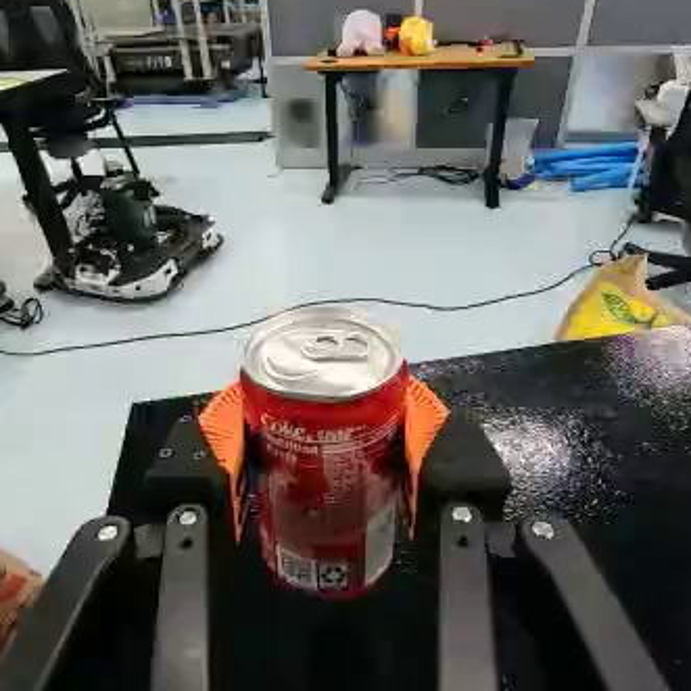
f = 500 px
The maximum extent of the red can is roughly 11 centimetres.
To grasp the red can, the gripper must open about 4 centimetres.
